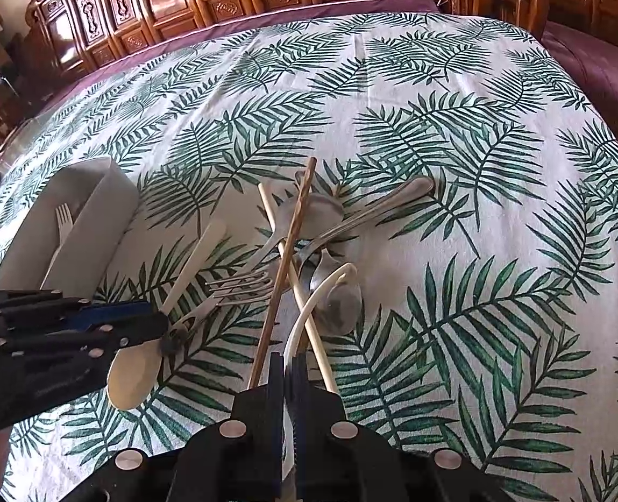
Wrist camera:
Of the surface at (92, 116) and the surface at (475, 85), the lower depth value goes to the surface at (475, 85).
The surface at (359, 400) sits 16.5 cm from the camera.
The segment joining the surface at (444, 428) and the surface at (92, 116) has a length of 70.0 cm.
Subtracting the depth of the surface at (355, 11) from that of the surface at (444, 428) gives -66.5 cm.
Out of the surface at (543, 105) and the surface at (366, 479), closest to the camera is the surface at (366, 479).
